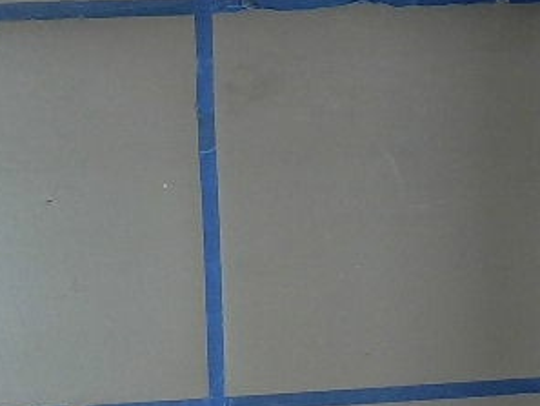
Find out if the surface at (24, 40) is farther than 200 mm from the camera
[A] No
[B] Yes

B

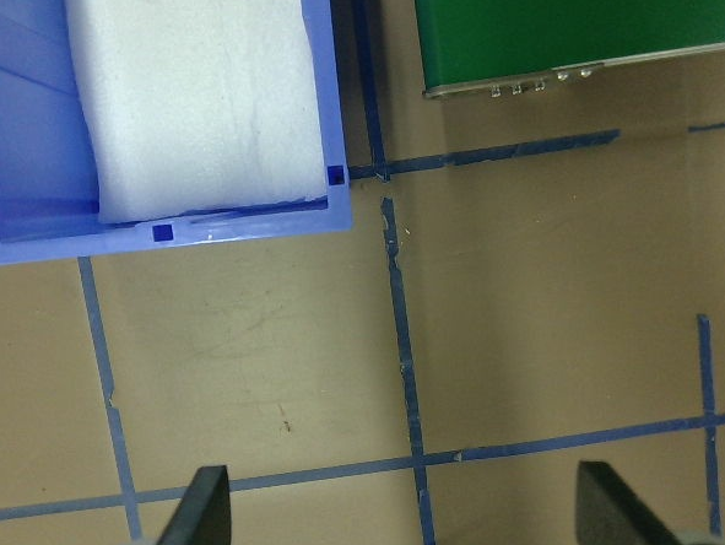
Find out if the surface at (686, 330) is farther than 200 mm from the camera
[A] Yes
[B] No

A

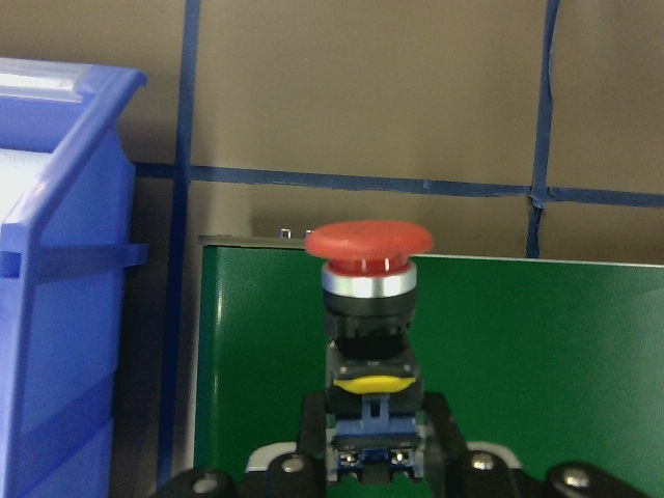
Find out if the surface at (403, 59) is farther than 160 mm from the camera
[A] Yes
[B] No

A

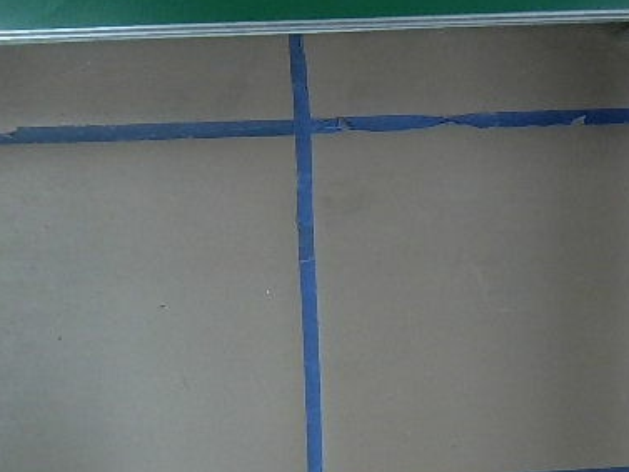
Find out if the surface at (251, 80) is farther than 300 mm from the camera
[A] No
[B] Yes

B

